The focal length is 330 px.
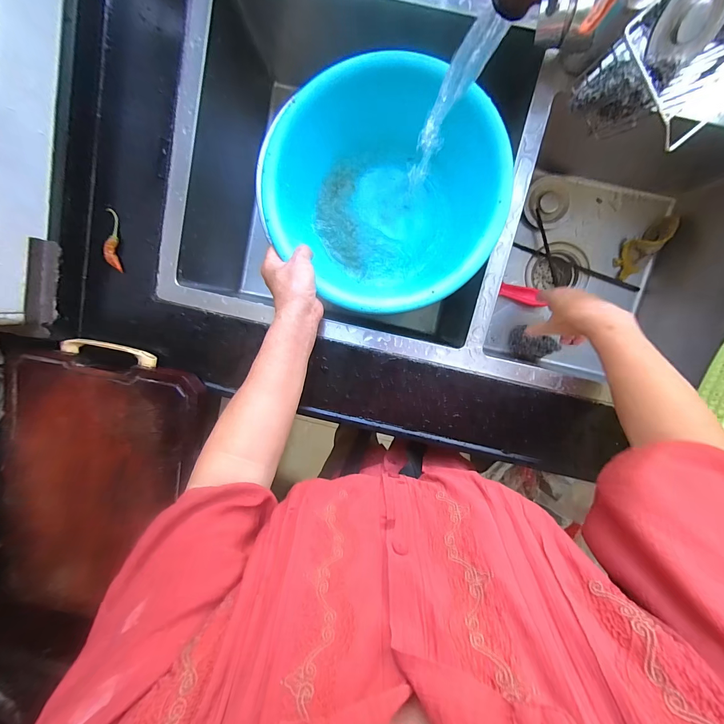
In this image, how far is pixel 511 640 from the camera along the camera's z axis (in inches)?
7.35

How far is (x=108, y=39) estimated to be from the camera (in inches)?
15.60

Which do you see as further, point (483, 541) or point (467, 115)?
point (467, 115)

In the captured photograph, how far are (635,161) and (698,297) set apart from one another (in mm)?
259

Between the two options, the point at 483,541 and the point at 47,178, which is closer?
the point at 483,541

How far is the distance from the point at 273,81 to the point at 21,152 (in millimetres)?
395

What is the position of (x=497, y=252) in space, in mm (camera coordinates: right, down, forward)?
(169, -136, 411)

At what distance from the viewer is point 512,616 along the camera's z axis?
0.644 ft

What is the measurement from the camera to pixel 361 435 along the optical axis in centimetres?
60.9

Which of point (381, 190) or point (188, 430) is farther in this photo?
point (381, 190)

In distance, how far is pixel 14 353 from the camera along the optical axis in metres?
0.439

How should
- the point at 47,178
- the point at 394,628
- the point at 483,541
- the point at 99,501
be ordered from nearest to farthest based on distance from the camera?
the point at 394,628, the point at 483,541, the point at 47,178, the point at 99,501

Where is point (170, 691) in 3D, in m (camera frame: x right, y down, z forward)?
(-0.104, 0.179, 0.179)

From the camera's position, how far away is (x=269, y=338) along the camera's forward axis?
37.0cm

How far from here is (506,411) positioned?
443mm

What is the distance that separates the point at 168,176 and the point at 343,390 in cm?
35.2

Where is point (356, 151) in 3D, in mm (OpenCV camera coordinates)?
(-8, -310, 486)

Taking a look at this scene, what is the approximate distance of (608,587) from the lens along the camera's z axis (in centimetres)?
20.8

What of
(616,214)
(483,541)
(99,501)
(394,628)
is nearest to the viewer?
(394,628)

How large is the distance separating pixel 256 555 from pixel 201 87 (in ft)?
1.721

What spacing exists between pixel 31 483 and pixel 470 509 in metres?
0.606

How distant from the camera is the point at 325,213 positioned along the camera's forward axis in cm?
49.6

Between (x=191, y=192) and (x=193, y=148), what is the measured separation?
0.052 metres
